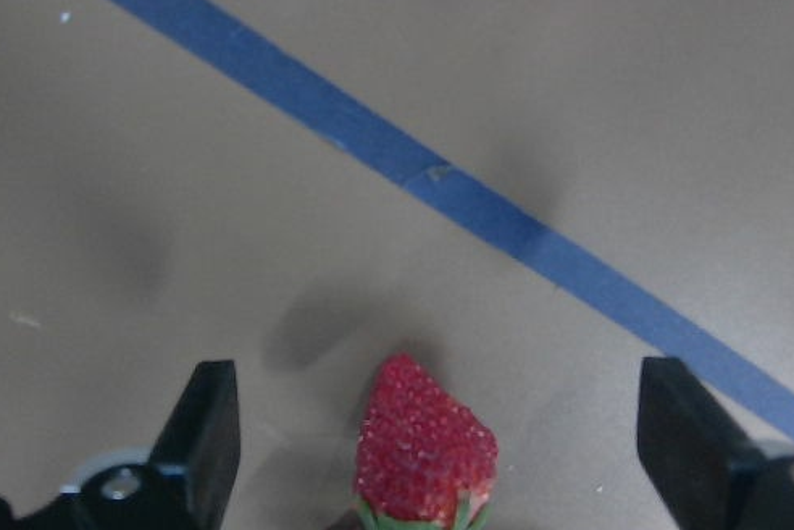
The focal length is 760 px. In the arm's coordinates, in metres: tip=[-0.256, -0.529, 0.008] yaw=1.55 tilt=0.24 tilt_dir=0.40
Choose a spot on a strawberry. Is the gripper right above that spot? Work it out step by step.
Strawberry: pixel (425, 456)
Spot straight below the gripper: (436, 388)
Gap right in the image ~ -0.005 m
Gap up in the image ~ -0.006 m
Image right, in the arm's axes = (cos(yaw), sin(yaw)) = (cos(1.55), sin(1.55)) = (0.021, 1.000)
Image up, in the arm's axes = (-sin(yaw), cos(yaw)) = (-1.000, 0.021)
Move = gap right * image right + gap up * image up = -0.005 * (0.021, 1.000) + (-0.006) * (-1.000, 0.021) = (0.006, -0.005) m
Target = tip + move = (-0.256, -0.529) + (0.006, -0.005) = (-0.250, -0.534) m
Length of the move = sqrt(0.006**2 + (-0.005)**2) = 0.008 m
Lined up (within 0.02 m)? 0.008 < 0.02, so yes
